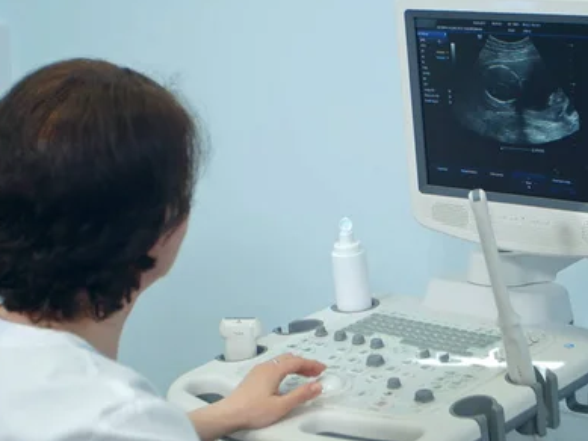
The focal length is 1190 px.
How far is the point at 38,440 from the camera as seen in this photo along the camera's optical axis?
1013 mm

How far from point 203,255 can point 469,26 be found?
1.09 meters

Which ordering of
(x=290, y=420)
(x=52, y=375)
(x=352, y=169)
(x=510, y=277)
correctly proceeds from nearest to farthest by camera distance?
(x=52, y=375) → (x=290, y=420) → (x=510, y=277) → (x=352, y=169)

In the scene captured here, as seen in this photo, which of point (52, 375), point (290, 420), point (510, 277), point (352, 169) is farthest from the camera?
point (352, 169)

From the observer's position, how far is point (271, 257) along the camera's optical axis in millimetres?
2273

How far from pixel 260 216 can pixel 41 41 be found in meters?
0.77

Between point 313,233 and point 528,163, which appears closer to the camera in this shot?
point 528,163

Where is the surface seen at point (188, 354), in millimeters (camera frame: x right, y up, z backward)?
(-219, -277, -2475)

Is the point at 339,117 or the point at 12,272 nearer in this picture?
the point at 12,272

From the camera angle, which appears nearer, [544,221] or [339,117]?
[544,221]

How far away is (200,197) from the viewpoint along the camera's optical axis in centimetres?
238

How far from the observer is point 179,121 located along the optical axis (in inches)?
44.1

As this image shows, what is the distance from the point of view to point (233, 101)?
2.29 m

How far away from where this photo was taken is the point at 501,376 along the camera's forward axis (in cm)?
136

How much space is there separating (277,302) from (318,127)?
0.36 m

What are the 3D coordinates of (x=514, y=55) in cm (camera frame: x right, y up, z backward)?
(26, 20, -141)

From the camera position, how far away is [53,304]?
1.12 metres

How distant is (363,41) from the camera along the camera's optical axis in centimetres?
205

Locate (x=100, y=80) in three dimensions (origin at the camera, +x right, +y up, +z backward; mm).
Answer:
(-177, 128, -1096)

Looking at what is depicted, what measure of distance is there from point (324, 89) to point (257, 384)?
2.96ft

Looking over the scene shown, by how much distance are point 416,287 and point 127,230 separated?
103 cm

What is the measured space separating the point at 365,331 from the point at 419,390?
23 centimetres

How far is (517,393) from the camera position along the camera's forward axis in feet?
4.31
